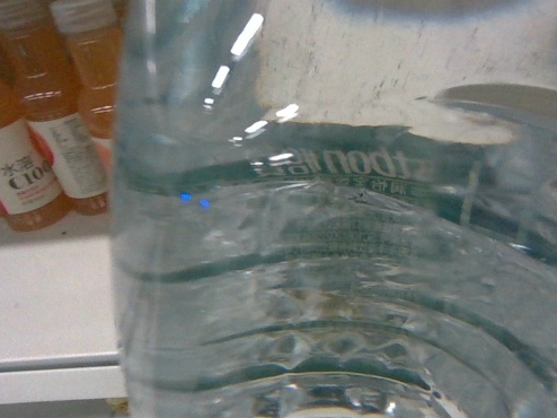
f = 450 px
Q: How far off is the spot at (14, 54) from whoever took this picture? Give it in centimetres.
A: Around 39.3 centimetres.
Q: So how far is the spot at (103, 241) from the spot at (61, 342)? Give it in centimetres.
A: Straight line: 11.4 centimetres.
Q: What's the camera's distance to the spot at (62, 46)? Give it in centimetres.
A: Roughly 39.4 centimetres from the viewpoint.
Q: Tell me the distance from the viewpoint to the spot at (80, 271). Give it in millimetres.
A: The spot at (80, 271) sits about 400 millimetres away.
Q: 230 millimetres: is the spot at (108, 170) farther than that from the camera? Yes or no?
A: yes
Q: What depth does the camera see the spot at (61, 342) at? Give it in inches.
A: Looks like 13.3 inches.
